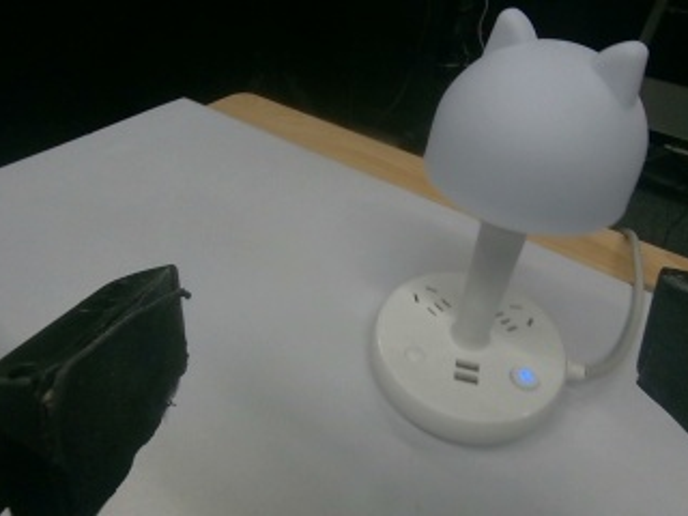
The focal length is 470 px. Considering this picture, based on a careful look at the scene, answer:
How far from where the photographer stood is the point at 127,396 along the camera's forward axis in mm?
70

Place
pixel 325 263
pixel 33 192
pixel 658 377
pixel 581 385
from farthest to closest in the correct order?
pixel 33 192 > pixel 325 263 > pixel 581 385 > pixel 658 377

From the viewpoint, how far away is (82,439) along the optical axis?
0.202ft

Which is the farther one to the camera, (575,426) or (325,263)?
(325,263)

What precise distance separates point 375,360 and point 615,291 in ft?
0.697

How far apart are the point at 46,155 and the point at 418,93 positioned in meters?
1.264

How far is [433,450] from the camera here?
0.843 feet

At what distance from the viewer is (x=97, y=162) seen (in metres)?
0.464

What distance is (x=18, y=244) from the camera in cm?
37.2

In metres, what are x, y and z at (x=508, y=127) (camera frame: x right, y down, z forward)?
(0.060, -0.047, 0.167)

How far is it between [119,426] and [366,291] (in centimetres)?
28.3

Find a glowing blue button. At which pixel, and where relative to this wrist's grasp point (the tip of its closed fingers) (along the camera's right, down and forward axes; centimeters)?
(523,379), offset (8.7, 5.9, 14.3)

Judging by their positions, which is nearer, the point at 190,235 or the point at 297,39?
the point at 190,235

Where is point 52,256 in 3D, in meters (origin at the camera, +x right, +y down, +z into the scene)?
(-0.222, -0.001, 0.362)

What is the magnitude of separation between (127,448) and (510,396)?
0.728ft

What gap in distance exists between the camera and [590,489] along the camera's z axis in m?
0.242

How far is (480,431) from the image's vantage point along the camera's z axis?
0.798 ft

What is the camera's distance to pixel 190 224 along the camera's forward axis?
0.399m
